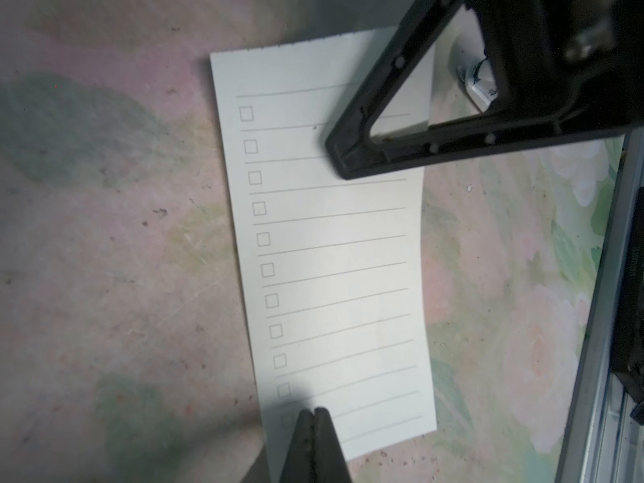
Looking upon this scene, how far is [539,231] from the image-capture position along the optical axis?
0.180m

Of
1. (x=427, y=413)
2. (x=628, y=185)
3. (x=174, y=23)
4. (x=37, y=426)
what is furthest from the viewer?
(x=628, y=185)

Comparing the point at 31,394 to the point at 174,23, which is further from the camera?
the point at 174,23

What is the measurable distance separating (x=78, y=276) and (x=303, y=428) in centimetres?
7.4

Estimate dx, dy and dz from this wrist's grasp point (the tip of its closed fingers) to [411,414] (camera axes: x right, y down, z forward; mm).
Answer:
(41, 13, 20)

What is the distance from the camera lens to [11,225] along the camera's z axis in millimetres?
64

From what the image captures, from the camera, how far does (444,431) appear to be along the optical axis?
120 mm

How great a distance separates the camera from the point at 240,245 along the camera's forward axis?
8.9cm

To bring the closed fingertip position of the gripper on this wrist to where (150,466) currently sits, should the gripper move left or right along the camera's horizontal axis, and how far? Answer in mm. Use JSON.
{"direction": "left", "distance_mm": 44}

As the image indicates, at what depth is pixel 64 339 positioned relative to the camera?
0.065 meters

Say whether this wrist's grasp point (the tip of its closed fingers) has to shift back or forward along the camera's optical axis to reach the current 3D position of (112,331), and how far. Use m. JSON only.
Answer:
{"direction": "back", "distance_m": 0.022}

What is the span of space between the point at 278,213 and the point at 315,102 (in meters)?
0.043

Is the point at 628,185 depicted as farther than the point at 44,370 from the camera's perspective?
Yes

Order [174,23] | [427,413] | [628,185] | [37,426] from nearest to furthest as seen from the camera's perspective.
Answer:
[37,426] < [174,23] < [427,413] < [628,185]

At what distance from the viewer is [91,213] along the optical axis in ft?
0.235

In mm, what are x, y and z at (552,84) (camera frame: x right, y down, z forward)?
(57, -36, 72)

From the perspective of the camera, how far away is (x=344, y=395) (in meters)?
0.099

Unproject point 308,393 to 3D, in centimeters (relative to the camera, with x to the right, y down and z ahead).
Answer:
(-0.5, 5.1, 9.2)

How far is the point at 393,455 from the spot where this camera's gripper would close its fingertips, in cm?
4.3

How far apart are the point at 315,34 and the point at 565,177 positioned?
0.206 m

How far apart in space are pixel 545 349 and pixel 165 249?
0.702ft

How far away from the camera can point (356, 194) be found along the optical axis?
11.2 centimetres

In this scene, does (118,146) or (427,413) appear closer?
(118,146)

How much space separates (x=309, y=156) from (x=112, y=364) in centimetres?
8.6

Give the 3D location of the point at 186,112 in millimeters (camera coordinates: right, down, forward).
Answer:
(-43, -38, 87)

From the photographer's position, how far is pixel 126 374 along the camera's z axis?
0.069 m

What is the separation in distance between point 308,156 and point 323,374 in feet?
0.247
